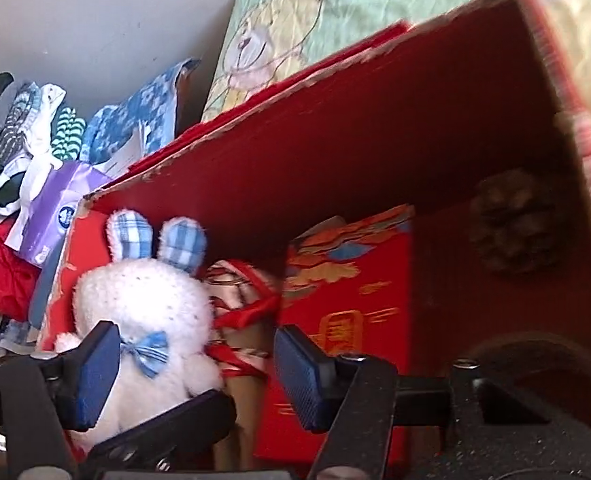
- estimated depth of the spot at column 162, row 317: 10.1 in
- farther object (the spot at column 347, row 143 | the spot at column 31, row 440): the spot at column 347, row 143
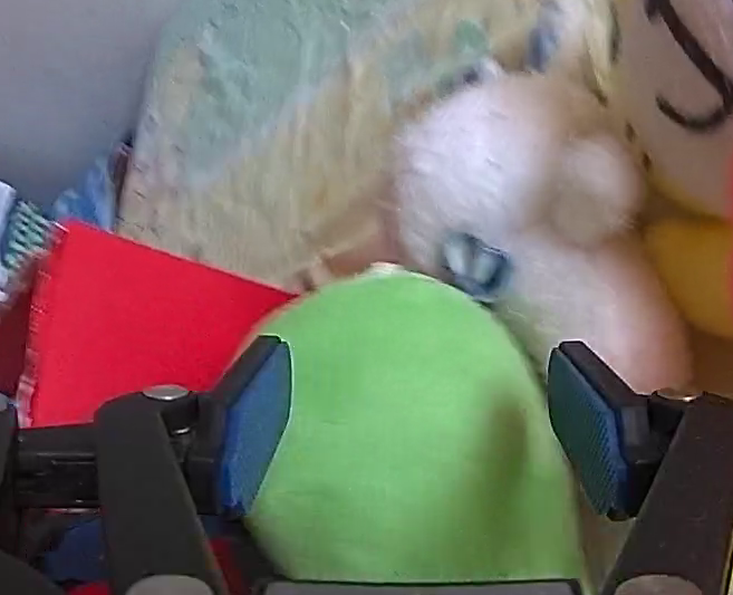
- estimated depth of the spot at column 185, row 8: 29.6 in
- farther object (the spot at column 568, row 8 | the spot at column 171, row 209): the spot at column 171, row 209
